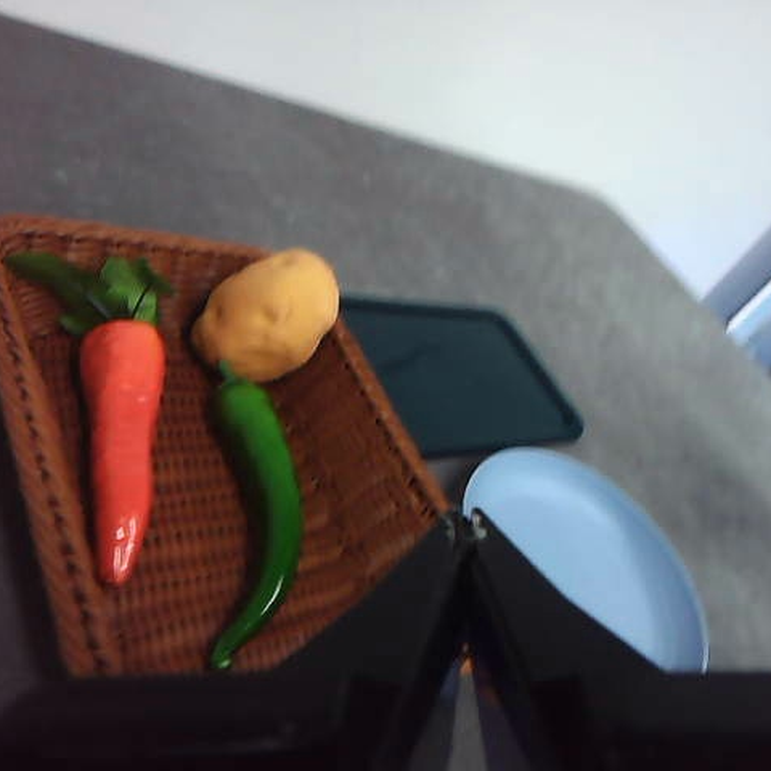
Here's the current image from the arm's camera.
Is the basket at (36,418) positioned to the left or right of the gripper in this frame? left
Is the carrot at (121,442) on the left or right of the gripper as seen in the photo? left
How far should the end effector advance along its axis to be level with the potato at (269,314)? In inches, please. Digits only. 11.7
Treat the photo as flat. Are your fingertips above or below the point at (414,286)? Below
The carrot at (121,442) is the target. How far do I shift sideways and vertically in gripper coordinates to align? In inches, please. 6.3 left, then 2.9 down
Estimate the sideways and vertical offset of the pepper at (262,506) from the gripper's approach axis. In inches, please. 4.1 left, then 4.5 down
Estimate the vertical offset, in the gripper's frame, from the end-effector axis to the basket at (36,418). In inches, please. 1.8 down
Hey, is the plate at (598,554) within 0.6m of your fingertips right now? Yes
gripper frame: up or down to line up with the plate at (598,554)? down
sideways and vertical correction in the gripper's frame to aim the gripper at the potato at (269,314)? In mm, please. 113 left, then 36 down
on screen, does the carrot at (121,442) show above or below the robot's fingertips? Above
